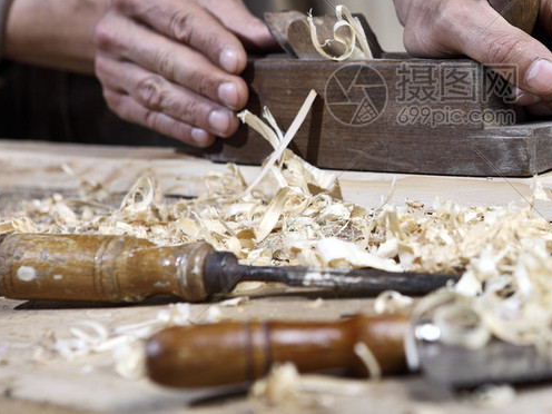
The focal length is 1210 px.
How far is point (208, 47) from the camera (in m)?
0.888
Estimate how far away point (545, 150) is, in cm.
76.4
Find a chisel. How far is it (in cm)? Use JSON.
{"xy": [159, 269], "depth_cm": 62.8}
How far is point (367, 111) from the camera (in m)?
0.819
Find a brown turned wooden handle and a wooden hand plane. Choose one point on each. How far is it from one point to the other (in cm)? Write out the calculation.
Brown turned wooden handle: at (269, 348), depth ≈ 54.1 cm
Wooden hand plane: at (414, 99), depth ≈ 78.9 cm
Gap in the image plane ≈ 12.8 cm
Depth gap = 78.9 - 54.1 = 24.8 cm
Straight-line distance = √(gap in the image plane² + depth gap²) = √(12.8² + 24.8²) = 27.9 cm
